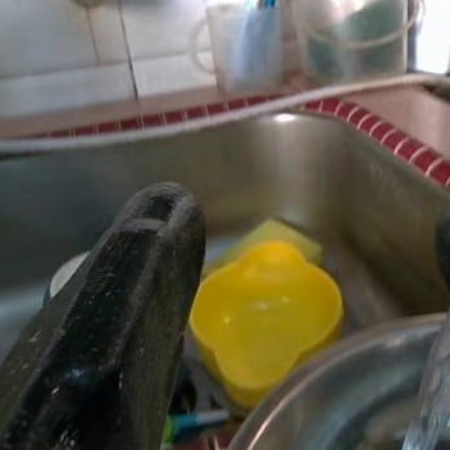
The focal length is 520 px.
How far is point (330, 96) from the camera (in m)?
0.47
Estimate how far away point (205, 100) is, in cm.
49.4
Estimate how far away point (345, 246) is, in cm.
47.9
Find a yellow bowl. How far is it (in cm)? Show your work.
Location: (260, 314)
Endpoints: (204, 362), (320, 268)
Span in the image = √((320 − 204)² + (362 − 268)²) = 149 px
Physical span ≈ 10.9 cm
Depth = focal length × physical span ÷ span in the image = 520 × 10.9 ÷ 149 = 38.0 cm
